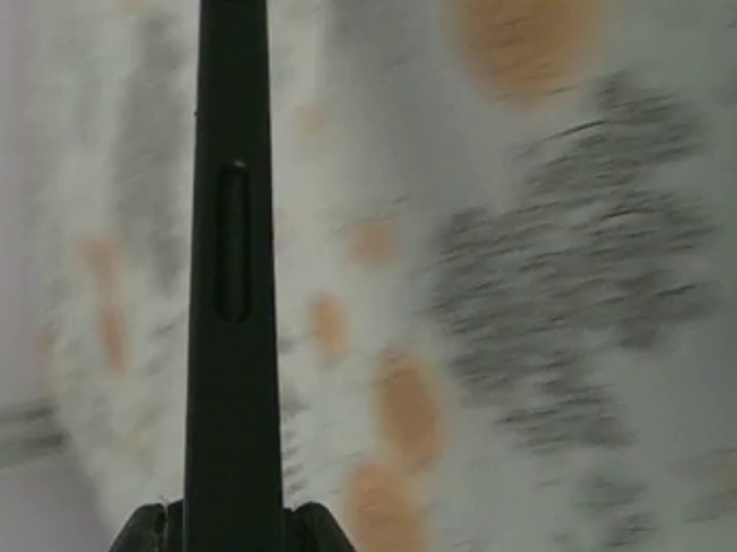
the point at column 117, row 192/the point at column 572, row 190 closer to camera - the point at column 572, row 190
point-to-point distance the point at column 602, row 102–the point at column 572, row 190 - 17 millimetres
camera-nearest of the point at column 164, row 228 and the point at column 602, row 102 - the point at column 602, row 102
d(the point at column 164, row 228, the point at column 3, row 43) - 227 millimetres
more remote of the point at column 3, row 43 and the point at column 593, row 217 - the point at column 3, row 43
